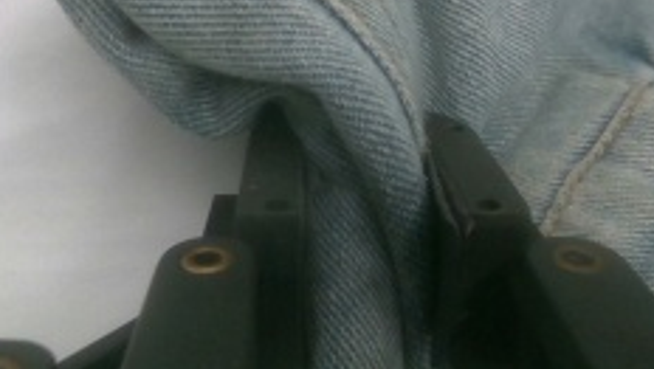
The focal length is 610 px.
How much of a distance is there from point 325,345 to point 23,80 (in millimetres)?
73

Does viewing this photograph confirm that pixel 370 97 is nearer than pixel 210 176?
Yes

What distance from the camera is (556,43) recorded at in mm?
162

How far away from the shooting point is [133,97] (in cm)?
11.5

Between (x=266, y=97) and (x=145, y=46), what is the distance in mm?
18

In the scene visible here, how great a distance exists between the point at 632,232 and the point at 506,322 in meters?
0.075

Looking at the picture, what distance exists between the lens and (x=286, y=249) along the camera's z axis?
7.5 cm

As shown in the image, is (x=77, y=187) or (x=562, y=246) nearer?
(x=562, y=246)

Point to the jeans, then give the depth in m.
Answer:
(573, 1), 0.166 m

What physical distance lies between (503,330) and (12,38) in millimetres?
97

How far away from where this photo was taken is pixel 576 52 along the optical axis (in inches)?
6.57

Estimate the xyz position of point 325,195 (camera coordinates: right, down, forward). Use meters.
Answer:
(0.000, 0.001, 0.085)

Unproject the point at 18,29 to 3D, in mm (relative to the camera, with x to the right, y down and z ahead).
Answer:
(-58, -29, 110)

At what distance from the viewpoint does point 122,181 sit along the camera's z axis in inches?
4.35

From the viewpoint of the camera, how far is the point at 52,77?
0.110 meters

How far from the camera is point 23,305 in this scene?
0.099 m

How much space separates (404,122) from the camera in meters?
0.080
